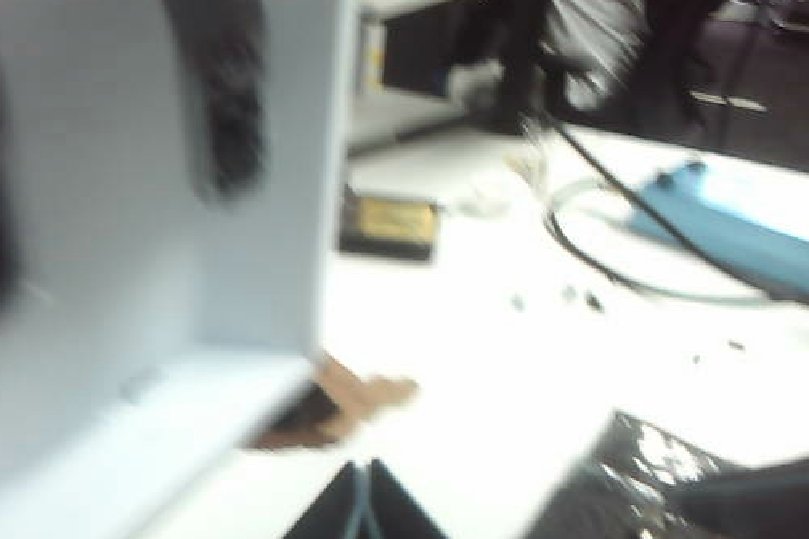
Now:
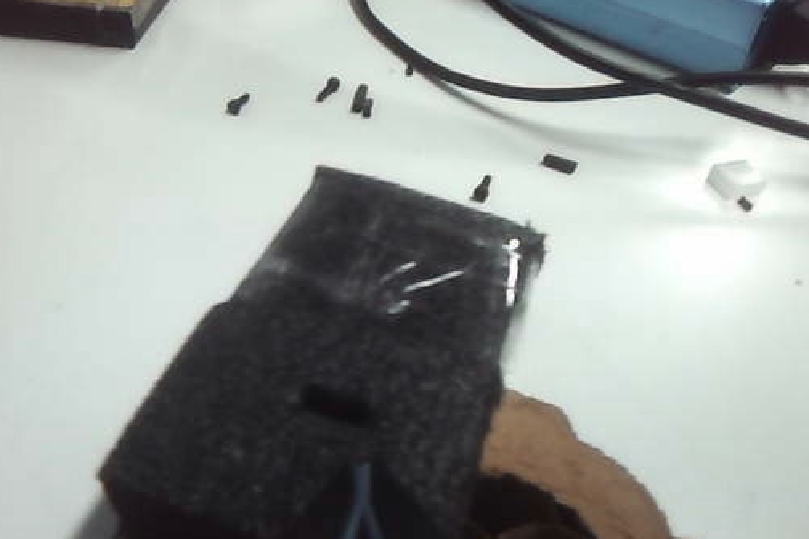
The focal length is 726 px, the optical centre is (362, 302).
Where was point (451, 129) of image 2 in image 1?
[657, 320]
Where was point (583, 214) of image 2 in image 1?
[758, 375]
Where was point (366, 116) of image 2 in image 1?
[598, 310]
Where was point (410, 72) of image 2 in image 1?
[613, 283]
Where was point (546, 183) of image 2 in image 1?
[730, 356]
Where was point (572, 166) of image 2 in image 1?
[741, 346]
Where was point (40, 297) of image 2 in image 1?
[458, 413]
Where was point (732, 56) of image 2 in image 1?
out of view
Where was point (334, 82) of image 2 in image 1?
[570, 288]
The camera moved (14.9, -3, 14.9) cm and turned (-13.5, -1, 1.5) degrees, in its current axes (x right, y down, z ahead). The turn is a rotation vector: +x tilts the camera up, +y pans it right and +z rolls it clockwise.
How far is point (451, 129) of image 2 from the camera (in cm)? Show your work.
Match in image 1: (657, 320)
Lens distortion: small
Without the rotation = (657, 320) rotated by (13.5, 1, -1.5) degrees = (677, 138)
Shift in x = 677 - 451 = 226 px
Pixels from centre = 677 - 362 = 315 px
Depth = (focal length · move right - pixels from centre · move ahead) / shift = (726 · 14.9 - 315 · 14.9) / 226 = (10817.4 - 4693.5) / 226 = 6123.9 / 226 = 27.1 cm
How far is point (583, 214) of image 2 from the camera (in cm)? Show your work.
Match in image 1: (758, 375)
Lens distortion: small
Without the rotation = (758, 375) rotated by (13.5, 1, -1.5) degrees = (777, 192)
Shift in x = 777 - 583 = 194 px
Pixels from centre = 777 - 362 = 415 px
Depth = (focal length · move right - pixels from centre · move ahead) / shift = (726 · 14.9 - 415 · 14.9) / 194 = (10817.4 - 6183.5) / 194 = 4633.9 / 194 = 23.9 cm
